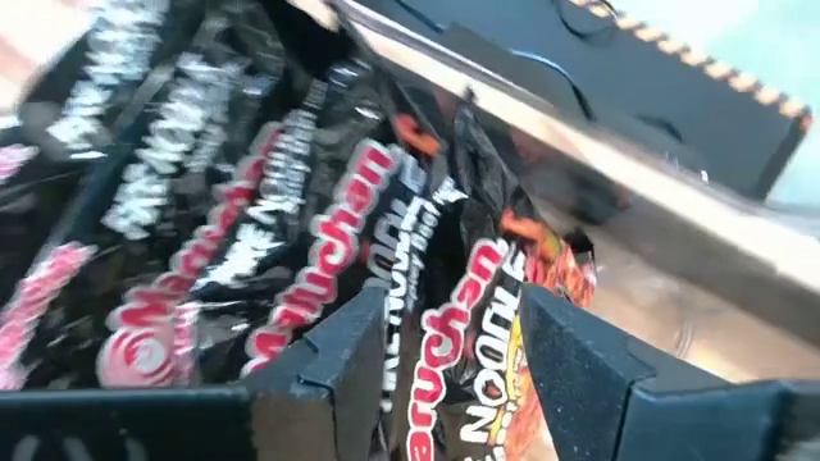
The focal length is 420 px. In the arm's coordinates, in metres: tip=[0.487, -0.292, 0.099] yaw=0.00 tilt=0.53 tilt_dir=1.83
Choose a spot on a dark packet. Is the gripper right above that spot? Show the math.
Dark packet: at (468, 405)
Going straight down, the gripper lands at: (459, 301)
Gap right in the picture: about 0.002 m
Gap up in the picture: about -0.031 m
Picture right, in the arm's axes = (cos(yaw), sin(yaw)) = (cos(0.00), sin(0.00)) = (1.000, 0.000)
Picture up, in the arm's axes = (-sin(yaw), cos(yaw)) = (0.000, 1.000)
Move = gap right * picture right + gap up * picture up = 0.002 * (1.000, 0.000) + (-0.031) * (0.000, 1.000) = (0.002, -0.031) m
Target = tip + move = (0.487, -0.292) + (0.002, -0.031) = (0.489, -0.323) m
Length of the move = sqrt(0.002^2 + (-0.031)^2) = 0.031 m
Lined up (within 0.02 m)? 0.031 >= 0.02, so no
